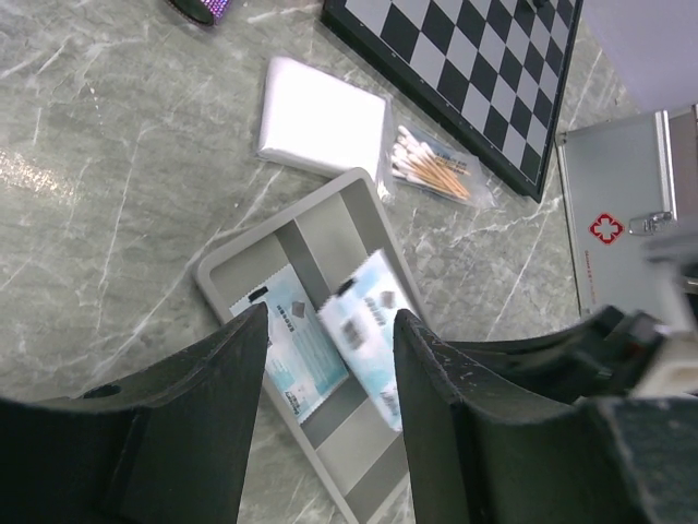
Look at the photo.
**Question:** Should the end effector go left or right so it's aligned with the grey insert tray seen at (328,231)? Use a full sentence.
**Answer:** The grey insert tray is positioned to the gripper's left.

**Question:** On which side, left or right, of the fingers is the blue-and-white packet seen at (307,370)? Use a full sentence.
**Answer:** In the photo, the blue-and-white packet seen at (307,370) is found to the left of the gripper.

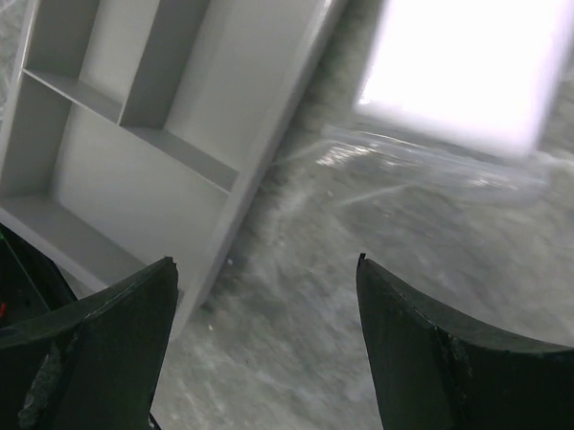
**Question:** Should the end effector go left or right so it's aligned with the grey divided tray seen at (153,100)? Use a full sentence.
**Answer:** The grey divided tray is positioned to the gripper's left.

